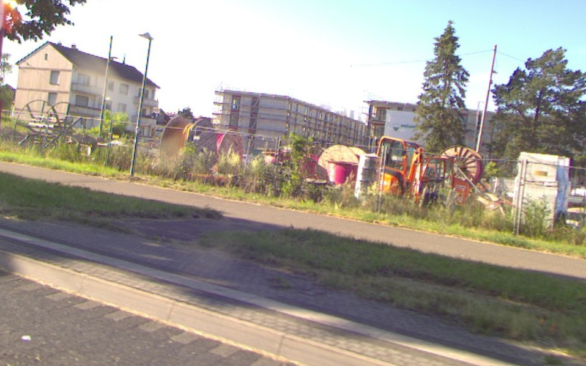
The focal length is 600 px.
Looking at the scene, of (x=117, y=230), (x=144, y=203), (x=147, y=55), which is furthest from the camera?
(x=147, y=55)

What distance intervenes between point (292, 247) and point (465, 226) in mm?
8101

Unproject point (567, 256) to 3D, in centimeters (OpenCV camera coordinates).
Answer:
(584, 151, 1357)

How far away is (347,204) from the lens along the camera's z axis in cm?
1740

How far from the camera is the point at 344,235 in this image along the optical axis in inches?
509

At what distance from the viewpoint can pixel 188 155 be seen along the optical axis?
20144 mm

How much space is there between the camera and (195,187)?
1929 centimetres

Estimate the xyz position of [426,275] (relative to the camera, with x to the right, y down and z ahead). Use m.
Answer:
(1.79, 1.21, 8.44)

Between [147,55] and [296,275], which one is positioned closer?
[296,275]

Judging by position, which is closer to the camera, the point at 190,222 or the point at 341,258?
the point at 341,258

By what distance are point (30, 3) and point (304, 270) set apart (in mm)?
5509

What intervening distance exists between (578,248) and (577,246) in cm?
43

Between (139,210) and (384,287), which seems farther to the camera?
(139,210)

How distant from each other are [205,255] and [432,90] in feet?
229

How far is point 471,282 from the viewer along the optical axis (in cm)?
828

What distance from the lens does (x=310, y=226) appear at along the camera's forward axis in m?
13.6

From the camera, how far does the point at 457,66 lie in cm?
7242

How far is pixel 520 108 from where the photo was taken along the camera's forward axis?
231ft

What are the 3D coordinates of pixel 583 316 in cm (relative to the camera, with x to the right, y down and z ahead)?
(325, 144, 716)

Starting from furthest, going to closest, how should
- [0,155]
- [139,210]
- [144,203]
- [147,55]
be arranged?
[0,155] → [147,55] → [144,203] → [139,210]

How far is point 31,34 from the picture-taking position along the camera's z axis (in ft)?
29.6

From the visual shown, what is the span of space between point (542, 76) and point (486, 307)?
229 ft

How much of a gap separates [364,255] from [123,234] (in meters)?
3.80
